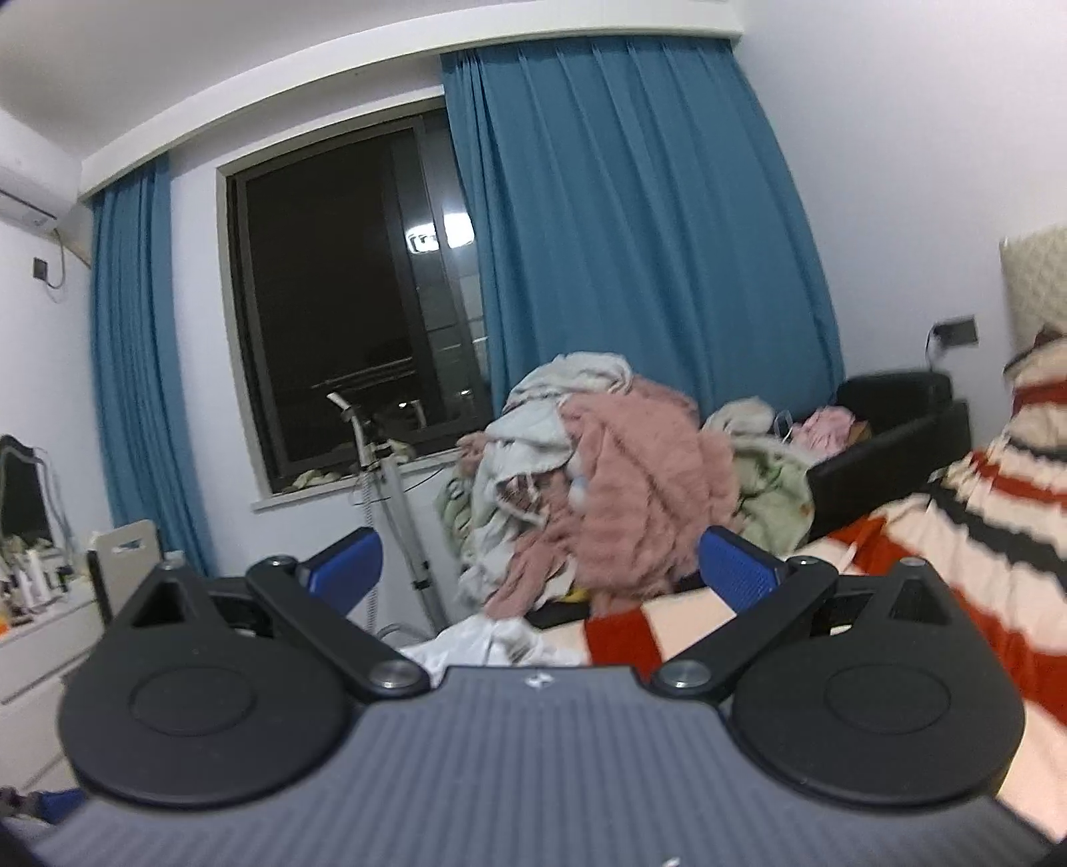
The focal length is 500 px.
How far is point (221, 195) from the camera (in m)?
1.685
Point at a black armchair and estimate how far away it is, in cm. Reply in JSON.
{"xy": [920, 429], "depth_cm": 107.6}
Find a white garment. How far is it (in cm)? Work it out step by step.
Position in the image: (579, 371)
Edge pixels: (513, 387), (630, 367)
Size in the image = sqrt((630 - 513)**2 + (387 - 367)**2) = 119 px
True size ~ 36.5 cm
Distance = focal length * true size / size in the image = 500 * 36.5 / 119 = 153.4 cm
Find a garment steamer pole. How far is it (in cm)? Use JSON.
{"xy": [375, 471], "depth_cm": 146.4}
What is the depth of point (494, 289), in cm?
166.6
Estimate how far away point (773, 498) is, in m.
1.222
